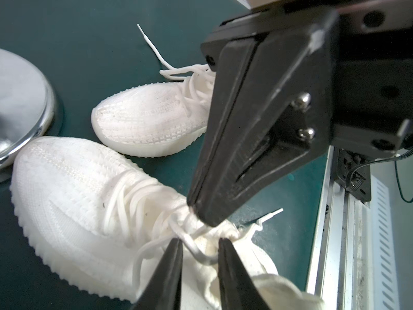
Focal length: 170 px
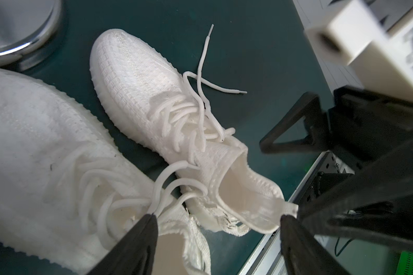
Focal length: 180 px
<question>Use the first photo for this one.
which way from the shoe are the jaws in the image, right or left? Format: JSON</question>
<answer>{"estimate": "right"}</answer>
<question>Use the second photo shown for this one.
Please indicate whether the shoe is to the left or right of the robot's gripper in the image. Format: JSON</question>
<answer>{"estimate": "left"}</answer>
